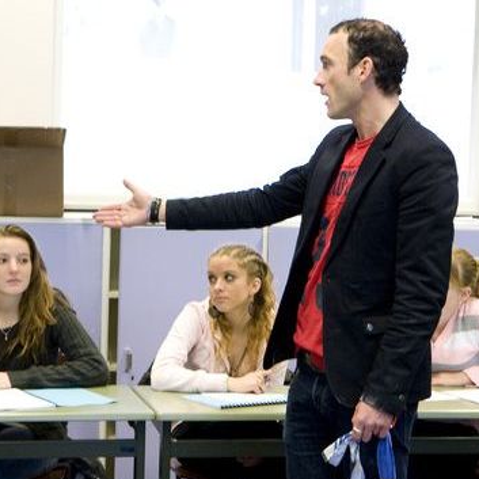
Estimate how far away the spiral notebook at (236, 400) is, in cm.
414.5
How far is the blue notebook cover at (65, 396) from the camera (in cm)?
410.2
